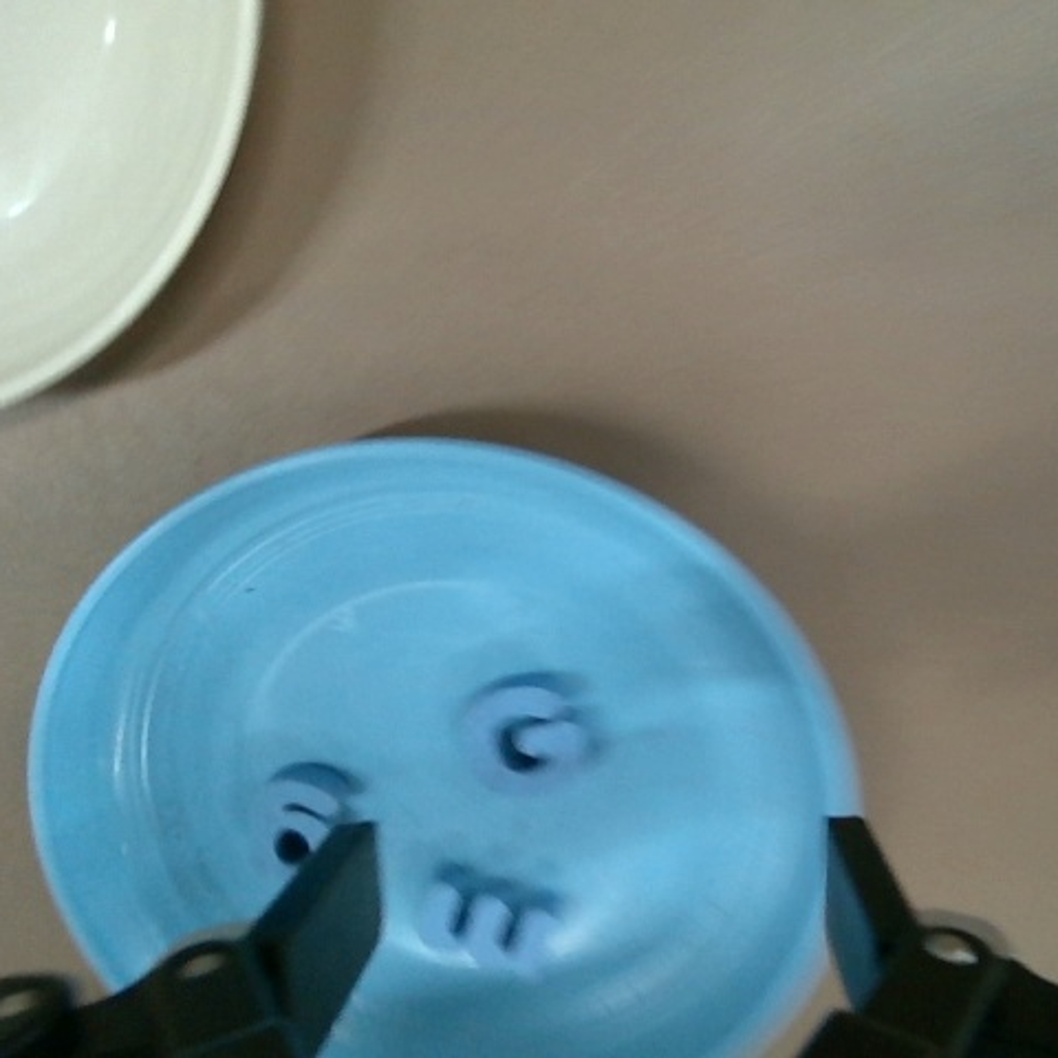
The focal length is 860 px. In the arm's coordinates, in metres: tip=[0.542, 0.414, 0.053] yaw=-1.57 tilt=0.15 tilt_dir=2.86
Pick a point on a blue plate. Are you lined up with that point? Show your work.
Blue plate: pixel (472, 649)
Where the gripper would land: (622, 704)
Error right in the image ≈ -0.038 m
Error up in the image ≈ 0.015 m
Image right, in the arm's axes = (cos(yaw), sin(yaw)) = (cos(-1.57), sin(-1.57)) = (0.001, -1.000)
Image up, in the arm's axes = (-sin(yaw), cos(yaw)) = (1.000, 0.001)
Move = error right * image right + error up * image up = -0.038 * (0.001, -1.000) + 0.015 * (1.000, 0.001) = (0.015, 0.038) m
New position = tip + move = (0.542, 0.414) + (0.015, 0.038) = (0.557, 0.452) m
Distance to move = sqrt(0.015^2 + 0.038^2) = 0.041 m
Lined up (within 0.02 m)? 0.041 >= 0.02, so no
